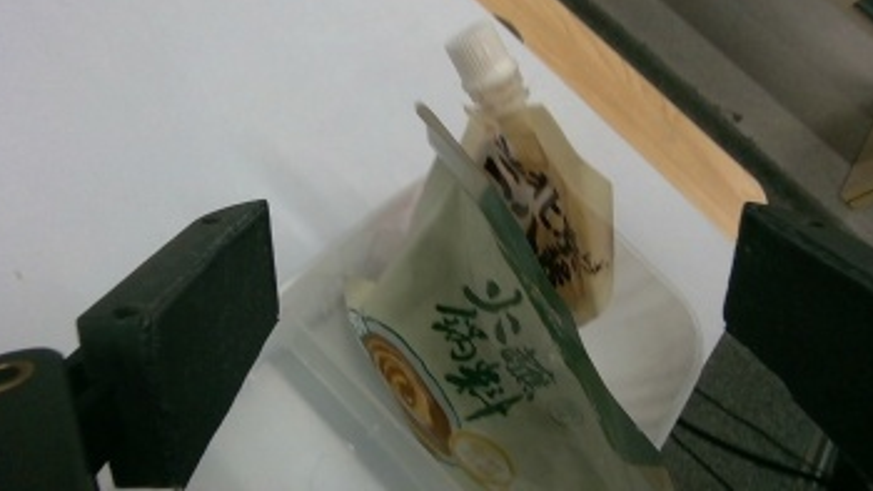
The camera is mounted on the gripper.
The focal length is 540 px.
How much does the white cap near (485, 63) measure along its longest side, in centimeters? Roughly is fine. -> ~3 centimeters.
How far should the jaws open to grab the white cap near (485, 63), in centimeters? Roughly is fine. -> ~2 centimeters.
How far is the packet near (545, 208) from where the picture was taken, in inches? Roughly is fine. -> ~8 inches.
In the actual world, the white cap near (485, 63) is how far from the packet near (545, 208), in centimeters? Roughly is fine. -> ~6 centimeters.
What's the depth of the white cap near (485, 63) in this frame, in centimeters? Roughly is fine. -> ~17 centimeters.
